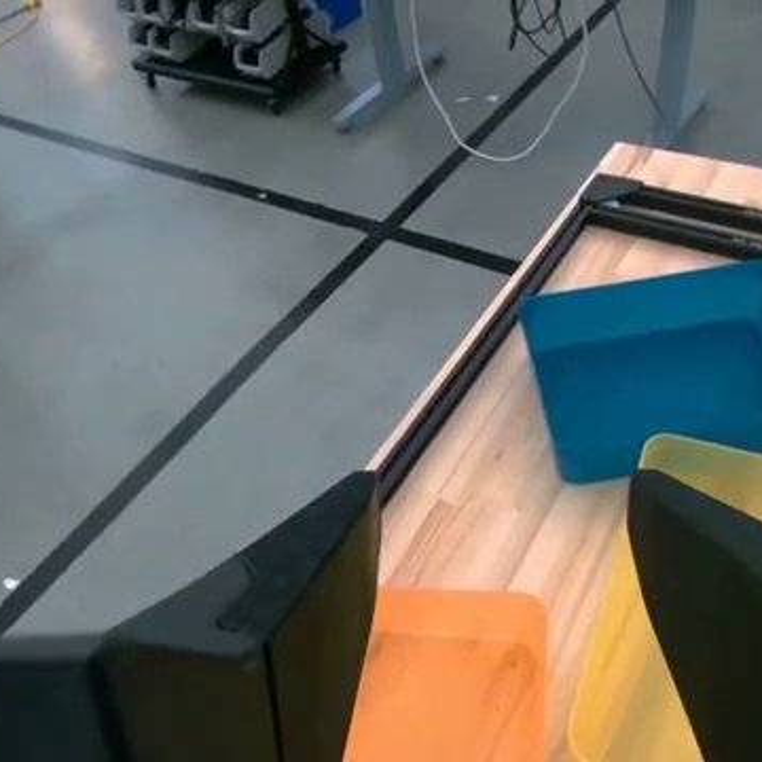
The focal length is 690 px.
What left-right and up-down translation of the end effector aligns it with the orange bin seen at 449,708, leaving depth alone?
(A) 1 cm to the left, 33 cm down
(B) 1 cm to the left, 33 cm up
(A)

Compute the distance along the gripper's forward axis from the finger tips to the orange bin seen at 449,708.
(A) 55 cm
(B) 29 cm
(B)

